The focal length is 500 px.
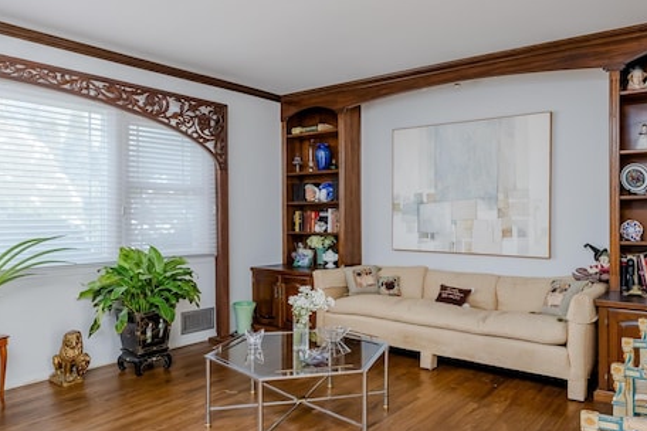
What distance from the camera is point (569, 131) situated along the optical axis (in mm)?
4114

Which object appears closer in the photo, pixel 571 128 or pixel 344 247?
pixel 571 128

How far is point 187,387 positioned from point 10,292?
1.46 metres

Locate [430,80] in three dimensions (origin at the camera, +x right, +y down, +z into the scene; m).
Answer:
(0.99, -1.24, 4.52)

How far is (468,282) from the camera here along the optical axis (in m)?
4.51

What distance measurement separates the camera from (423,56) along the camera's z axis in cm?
420

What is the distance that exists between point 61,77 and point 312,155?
256cm

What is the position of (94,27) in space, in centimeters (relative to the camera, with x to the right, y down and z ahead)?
(-164, -135, 375)

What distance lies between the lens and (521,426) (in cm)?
288

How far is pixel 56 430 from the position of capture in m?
3.02

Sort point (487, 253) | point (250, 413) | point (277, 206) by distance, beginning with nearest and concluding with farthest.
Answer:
point (250, 413) < point (487, 253) < point (277, 206)

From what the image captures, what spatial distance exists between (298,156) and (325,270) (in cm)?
157

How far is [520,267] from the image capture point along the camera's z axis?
14.5 feet

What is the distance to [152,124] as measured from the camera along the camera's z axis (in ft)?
15.3

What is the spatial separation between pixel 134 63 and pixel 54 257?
5.71ft

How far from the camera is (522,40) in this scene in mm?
3747

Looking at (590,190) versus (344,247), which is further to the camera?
(344,247)

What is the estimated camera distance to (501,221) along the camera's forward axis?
4.48 metres

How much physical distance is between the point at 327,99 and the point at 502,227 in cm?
231

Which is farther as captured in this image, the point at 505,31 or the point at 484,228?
the point at 484,228

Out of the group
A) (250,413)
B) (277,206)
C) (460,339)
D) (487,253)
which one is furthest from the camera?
(277,206)

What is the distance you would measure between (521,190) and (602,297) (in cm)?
128

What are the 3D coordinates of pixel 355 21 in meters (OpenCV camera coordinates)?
(0.23, -1.35, 3.49)
